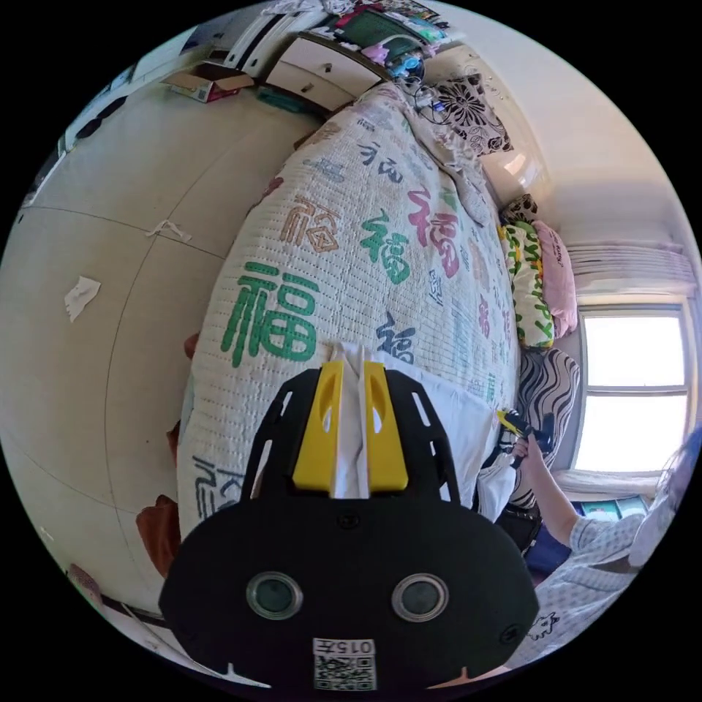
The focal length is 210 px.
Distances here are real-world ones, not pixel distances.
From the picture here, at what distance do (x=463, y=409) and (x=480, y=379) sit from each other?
5.72 inches

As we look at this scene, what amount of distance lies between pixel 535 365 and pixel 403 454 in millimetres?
1619

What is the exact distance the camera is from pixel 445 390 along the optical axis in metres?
0.36

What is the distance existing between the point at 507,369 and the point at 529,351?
726 mm

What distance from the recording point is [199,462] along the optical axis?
0.460 ft

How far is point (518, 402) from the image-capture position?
3.671 ft

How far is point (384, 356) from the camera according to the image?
0.26 metres

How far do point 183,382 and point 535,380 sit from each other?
1.83 m

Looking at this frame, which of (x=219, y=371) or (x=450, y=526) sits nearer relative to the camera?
(x=450, y=526)

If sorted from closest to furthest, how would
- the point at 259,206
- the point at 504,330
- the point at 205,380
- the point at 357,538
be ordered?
the point at 357,538 → the point at 205,380 → the point at 259,206 → the point at 504,330

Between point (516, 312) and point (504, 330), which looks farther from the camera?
point (516, 312)

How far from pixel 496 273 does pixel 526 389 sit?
2.930 ft

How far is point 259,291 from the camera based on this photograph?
177 mm

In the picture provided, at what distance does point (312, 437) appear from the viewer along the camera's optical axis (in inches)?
2.98

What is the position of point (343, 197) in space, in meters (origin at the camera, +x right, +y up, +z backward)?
(-0.015, 0.222, -0.232)

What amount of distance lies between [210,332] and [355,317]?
0.15 meters

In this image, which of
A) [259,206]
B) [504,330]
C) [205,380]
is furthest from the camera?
[504,330]

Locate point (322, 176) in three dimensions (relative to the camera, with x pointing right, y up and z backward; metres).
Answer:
(-0.044, 0.253, -0.218)

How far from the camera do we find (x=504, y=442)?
67.2cm

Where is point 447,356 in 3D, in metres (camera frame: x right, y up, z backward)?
(0.175, 0.003, -0.363)

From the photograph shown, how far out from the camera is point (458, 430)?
0.40 m

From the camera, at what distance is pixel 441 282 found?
36.3cm

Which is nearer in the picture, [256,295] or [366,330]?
[256,295]
